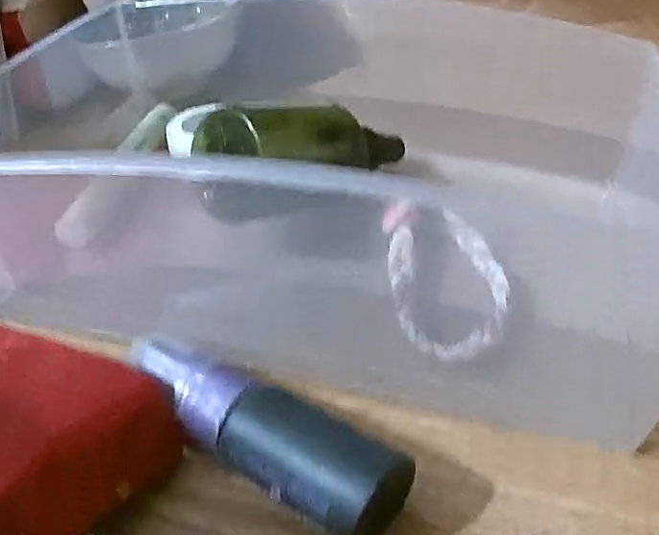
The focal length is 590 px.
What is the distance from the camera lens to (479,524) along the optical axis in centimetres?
13.9

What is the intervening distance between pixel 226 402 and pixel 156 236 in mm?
47

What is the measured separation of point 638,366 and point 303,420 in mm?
84

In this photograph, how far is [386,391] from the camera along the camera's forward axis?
170mm

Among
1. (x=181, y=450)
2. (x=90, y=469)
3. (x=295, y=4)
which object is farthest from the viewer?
(x=295, y=4)

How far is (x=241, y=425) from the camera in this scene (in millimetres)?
139

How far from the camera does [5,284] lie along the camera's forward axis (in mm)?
189

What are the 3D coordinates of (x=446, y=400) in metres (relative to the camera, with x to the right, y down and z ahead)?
(0.034, 0.037, 0.164)

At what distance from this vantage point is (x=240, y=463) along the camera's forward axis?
0.447 feet

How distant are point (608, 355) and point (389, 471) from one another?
0.06 meters

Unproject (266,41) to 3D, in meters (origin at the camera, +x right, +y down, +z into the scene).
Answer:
(-0.028, -0.109, 0.269)

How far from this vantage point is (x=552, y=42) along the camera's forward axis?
0.760 ft

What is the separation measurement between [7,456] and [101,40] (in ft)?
0.73

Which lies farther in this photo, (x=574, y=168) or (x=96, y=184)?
(x=574, y=168)

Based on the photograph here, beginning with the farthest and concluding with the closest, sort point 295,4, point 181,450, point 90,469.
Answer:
point 295,4 > point 181,450 > point 90,469

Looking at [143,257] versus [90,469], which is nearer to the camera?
[90,469]

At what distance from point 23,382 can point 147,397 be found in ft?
0.12

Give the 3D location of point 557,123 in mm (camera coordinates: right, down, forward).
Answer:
(103, -70, 254)

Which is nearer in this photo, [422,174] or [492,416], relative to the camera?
[492,416]

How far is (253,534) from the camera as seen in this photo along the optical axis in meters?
0.14

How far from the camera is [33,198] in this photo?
15.2 centimetres

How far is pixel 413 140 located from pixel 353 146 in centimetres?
7.3

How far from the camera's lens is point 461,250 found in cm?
12.6
